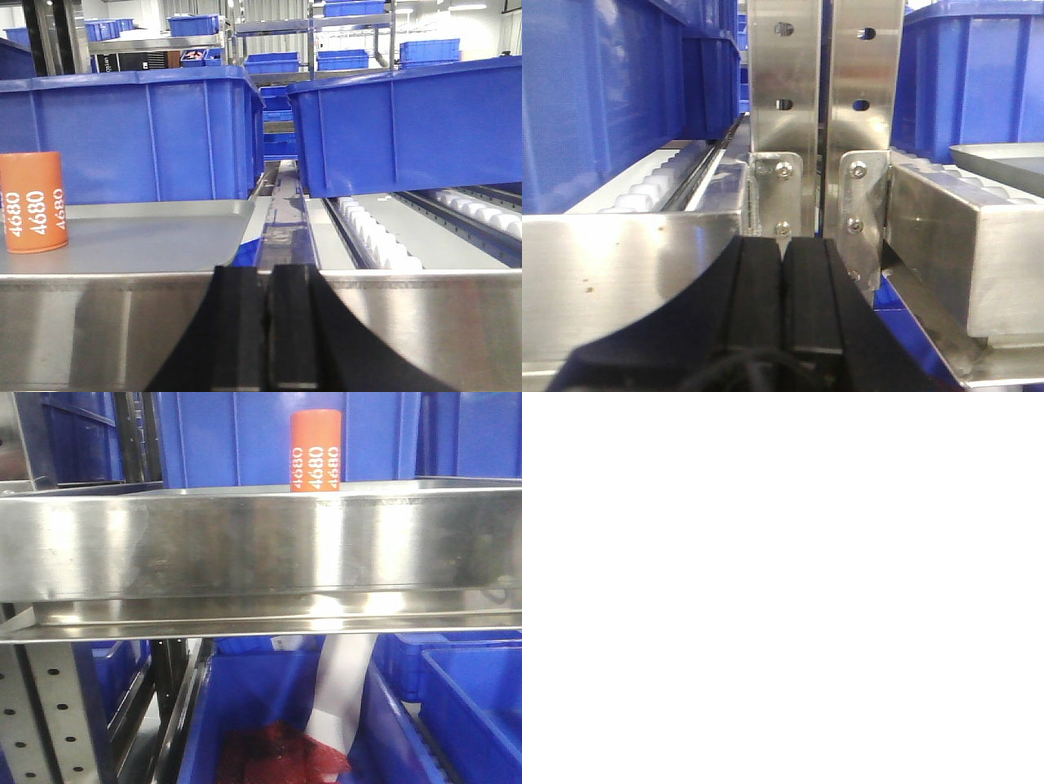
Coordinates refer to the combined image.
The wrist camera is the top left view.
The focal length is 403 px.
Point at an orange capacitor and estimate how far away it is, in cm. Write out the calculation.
Position in the image: (35, 203)
Edge pixels: (28, 152), (37, 252)
Size in pixels = √((37 − 28)² + (252 − 152)²) = 100 px
True size ≈ 8.2 cm
Depth = focal length × true size / size in pixels = 403 × 8.2 / 100 = 33.0 cm
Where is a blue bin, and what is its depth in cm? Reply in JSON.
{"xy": [123, 139], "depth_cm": 47.1}
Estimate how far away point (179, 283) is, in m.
0.22
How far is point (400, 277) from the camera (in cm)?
20.1
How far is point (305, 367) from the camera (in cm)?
7.7
